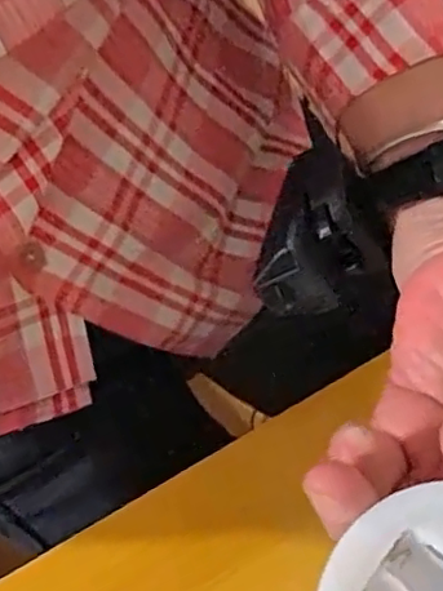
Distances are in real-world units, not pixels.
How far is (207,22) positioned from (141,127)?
71 mm

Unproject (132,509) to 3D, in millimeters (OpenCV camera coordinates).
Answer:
(-45, 110, 366)

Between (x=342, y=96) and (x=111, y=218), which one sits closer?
(x=342, y=96)

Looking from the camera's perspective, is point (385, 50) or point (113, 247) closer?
point (385, 50)

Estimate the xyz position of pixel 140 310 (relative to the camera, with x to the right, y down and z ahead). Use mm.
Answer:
(-41, 8, 369)

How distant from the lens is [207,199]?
374mm

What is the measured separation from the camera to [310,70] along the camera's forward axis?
30.4cm

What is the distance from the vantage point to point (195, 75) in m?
0.360

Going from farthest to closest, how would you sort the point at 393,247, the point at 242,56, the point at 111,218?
the point at 242,56 > the point at 111,218 > the point at 393,247

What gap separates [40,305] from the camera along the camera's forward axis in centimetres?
33.2

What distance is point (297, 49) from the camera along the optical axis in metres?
0.308

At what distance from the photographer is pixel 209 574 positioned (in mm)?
344

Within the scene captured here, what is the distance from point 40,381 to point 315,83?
192mm

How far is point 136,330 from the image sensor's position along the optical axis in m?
0.371

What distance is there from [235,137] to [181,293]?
0.086 metres

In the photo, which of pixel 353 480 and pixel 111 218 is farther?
pixel 111 218

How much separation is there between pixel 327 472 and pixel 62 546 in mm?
223

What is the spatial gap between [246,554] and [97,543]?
73 millimetres

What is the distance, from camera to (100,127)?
32.1 centimetres

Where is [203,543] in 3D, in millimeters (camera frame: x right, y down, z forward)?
(-9, 124, 353)

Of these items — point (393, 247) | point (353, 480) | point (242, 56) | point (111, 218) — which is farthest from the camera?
point (242, 56)

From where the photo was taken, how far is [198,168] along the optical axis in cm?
36.7

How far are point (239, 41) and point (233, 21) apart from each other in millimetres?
11
